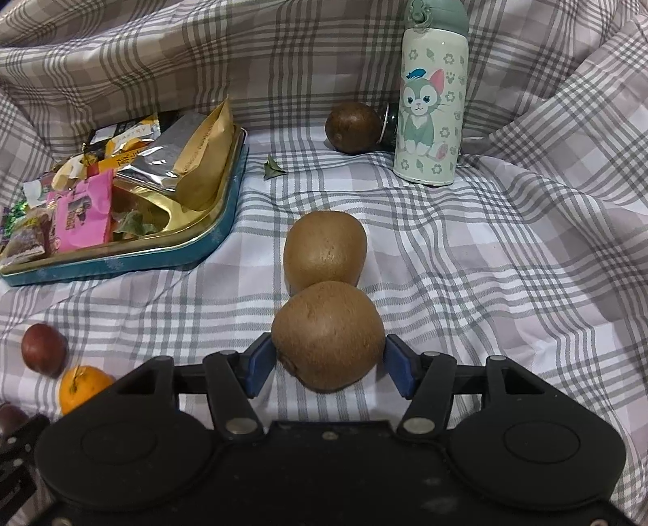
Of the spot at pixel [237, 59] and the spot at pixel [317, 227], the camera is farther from the spot at pixel [237, 59].
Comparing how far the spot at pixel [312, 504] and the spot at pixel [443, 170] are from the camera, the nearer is the spot at pixel [312, 504].
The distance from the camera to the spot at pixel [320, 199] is 24.3cm.
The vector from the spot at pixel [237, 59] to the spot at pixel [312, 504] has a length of 36.2cm.
